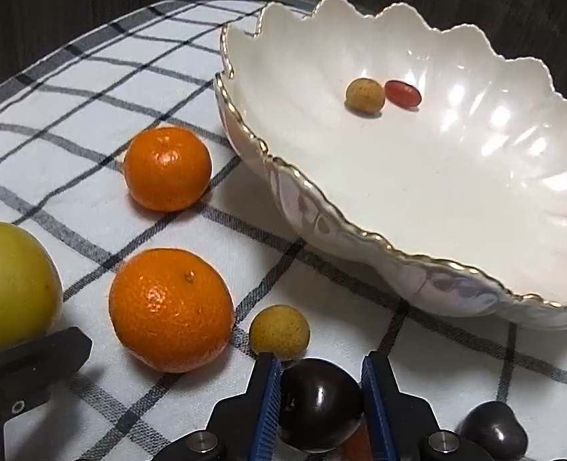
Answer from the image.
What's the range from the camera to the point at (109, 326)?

6.1 in.

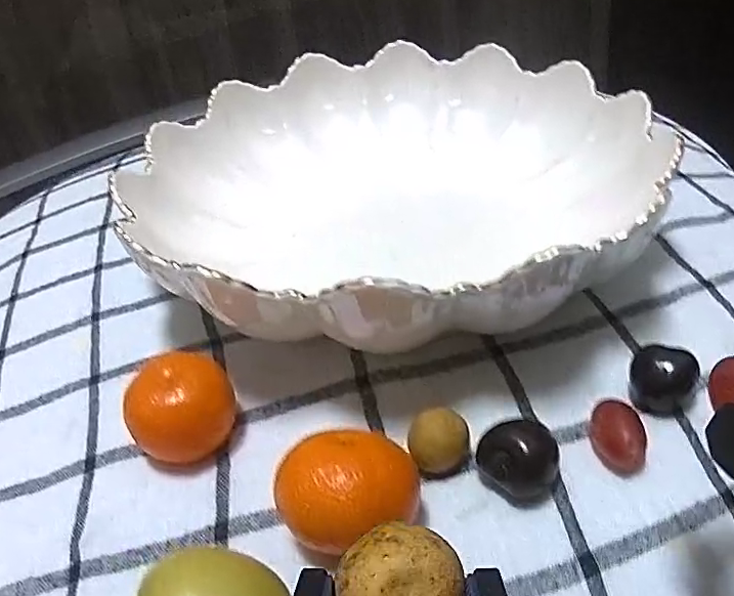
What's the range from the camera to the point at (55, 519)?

8.6 in.

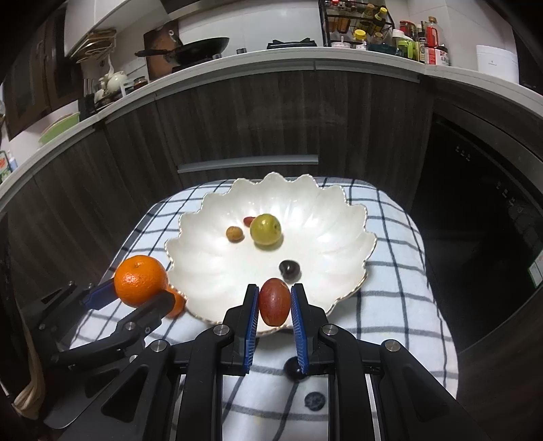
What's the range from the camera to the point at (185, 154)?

29.6 in.

